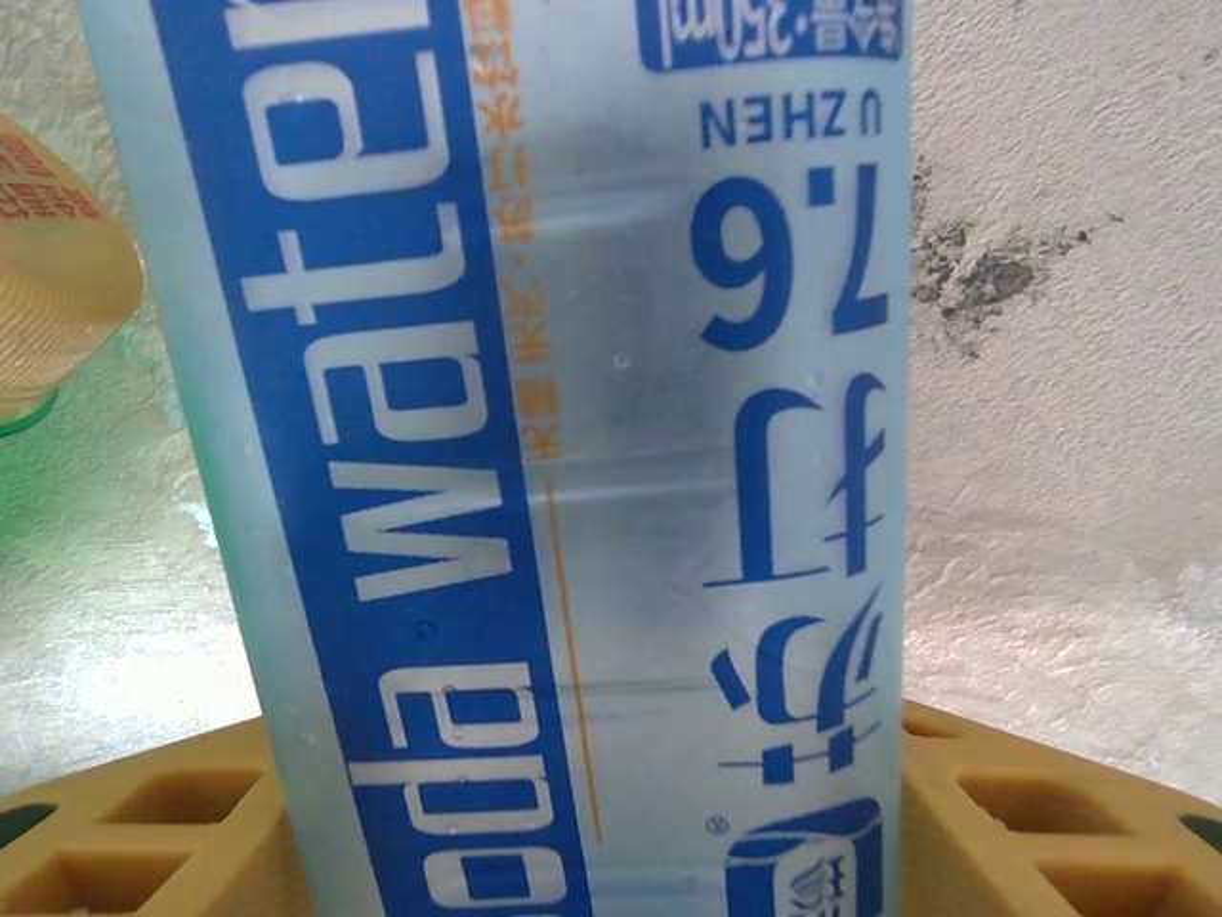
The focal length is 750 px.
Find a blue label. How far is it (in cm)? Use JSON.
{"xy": [684, 33], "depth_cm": 4.2}
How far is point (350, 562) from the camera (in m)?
0.050
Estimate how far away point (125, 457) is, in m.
0.106
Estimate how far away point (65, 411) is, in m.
0.104
